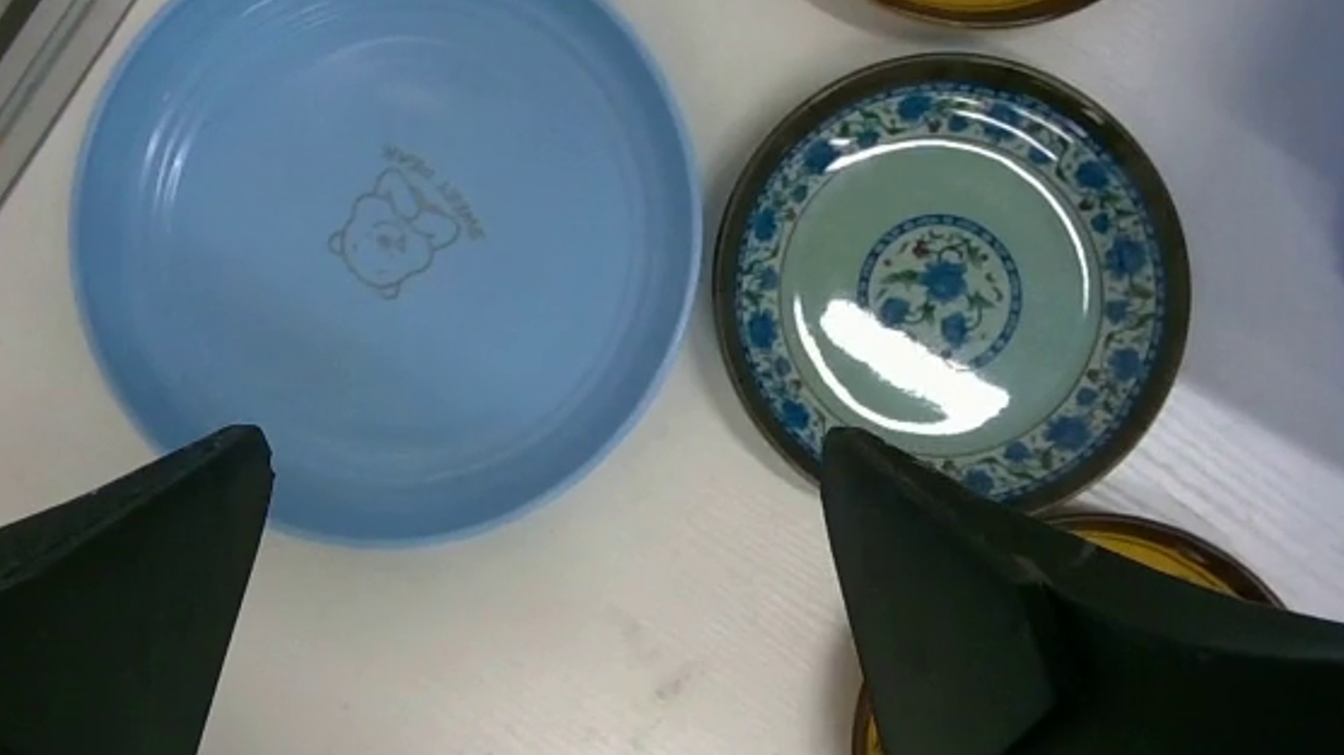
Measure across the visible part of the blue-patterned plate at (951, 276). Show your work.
Real size ~ 14.8 cm
Edge pixels: (719, 238), (1188, 310)
Size in pixels = sqrt((1188 - 719)**2 + (310 - 238)**2) = 474 px
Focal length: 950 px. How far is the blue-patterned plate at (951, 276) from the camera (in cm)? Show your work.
Depth = focal length * real size / size in pixels = 950 * 14.8 / 474 = 29.7 cm
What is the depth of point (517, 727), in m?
0.307
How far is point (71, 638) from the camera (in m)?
0.090
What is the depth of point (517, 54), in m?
0.312
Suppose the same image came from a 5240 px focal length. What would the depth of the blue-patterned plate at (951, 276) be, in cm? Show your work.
Depth = focal length * real size / size in pixels = 5240 * 14.8 / 474 = 163.6 cm
